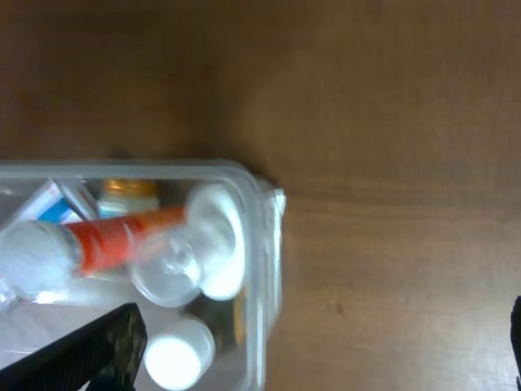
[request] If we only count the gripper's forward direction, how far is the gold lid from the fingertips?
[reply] About 17.0 cm.
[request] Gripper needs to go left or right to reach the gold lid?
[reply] Left.
